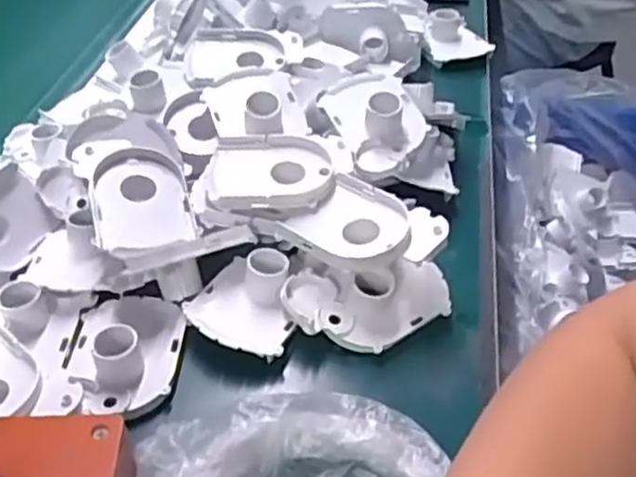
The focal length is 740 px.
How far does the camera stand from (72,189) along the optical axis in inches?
20.90

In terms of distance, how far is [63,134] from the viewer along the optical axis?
589mm

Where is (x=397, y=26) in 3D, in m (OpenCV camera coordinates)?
(0.075, -0.202, 0.708)

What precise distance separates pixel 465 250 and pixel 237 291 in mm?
167

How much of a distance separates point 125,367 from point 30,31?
689 millimetres

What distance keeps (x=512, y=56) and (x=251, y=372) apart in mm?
998

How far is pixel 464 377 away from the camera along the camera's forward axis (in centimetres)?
46.2

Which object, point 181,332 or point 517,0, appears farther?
point 517,0

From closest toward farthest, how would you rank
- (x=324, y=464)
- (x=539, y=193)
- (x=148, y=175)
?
1. (x=324, y=464)
2. (x=148, y=175)
3. (x=539, y=193)

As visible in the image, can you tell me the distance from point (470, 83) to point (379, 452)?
1.398ft

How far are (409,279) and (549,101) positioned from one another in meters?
0.55

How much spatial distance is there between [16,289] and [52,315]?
1.12 inches

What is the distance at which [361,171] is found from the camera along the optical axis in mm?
524

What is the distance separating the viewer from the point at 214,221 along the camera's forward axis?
48.9 centimetres

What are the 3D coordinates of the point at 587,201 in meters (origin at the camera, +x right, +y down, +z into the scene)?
(0.323, -0.044, 0.898)

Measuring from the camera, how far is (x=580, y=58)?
1.30 meters

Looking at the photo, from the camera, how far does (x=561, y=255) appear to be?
80.4cm

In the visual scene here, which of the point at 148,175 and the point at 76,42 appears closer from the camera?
the point at 148,175

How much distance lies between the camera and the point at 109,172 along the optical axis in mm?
495

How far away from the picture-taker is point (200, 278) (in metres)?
0.48

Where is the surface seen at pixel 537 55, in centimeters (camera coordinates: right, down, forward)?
(37.7, -31.6, 128.7)

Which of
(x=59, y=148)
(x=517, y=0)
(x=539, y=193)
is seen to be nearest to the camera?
(x=59, y=148)

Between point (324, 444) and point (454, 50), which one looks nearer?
point (324, 444)
